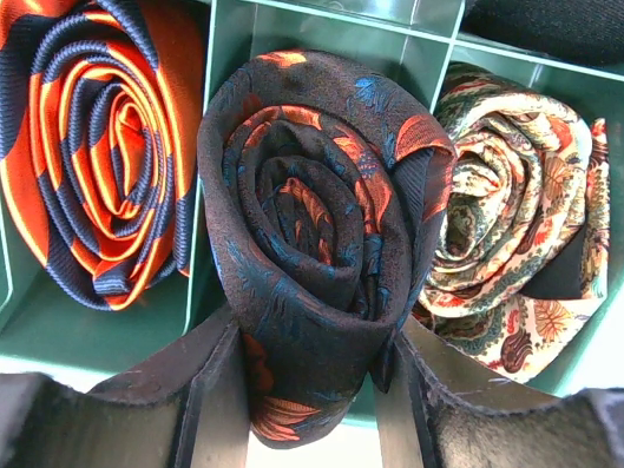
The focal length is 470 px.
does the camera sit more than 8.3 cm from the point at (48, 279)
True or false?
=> true
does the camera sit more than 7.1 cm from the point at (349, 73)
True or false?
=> true
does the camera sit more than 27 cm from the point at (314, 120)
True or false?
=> false
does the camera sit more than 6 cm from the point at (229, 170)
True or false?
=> true
